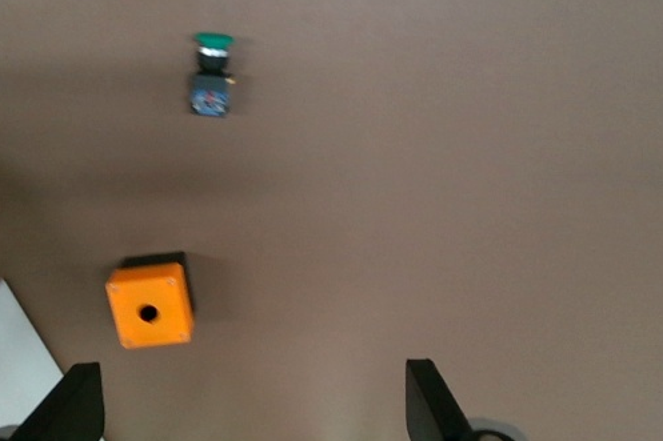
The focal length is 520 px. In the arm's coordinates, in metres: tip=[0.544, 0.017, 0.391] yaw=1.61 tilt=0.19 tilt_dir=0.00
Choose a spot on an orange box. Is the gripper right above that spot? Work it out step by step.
Orange box: at (150, 299)
Spot straight below the gripper: (276, 126)
Gap right in the image ≈ -0.133 m
Gap up in the image ≈ -0.167 m
Image right, in the arm's axes = (cos(yaw), sin(yaw)) = (cos(1.61), sin(1.61)) = (-0.039, 0.999)
Image up, in the arm's axes = (-sin(yaw), cos(yaw)) = (-0.999, -0.039)
Move = gap right * image right + gap up * image up = -0.133 * (-0.039, 0.999) + (-0.167) * (-0.999, -0.039) = (0.172, -0.126) m
Goal = tip + move = (0.544, 0.017) + (0.172, -0.126) = (0.716, -0.109) m
Distance to move = sqrt(0.172^2 + (-0.126)^2) = 0.213 m
Lined up (within 0.02 m)? 0.213 >= 0.02, so no
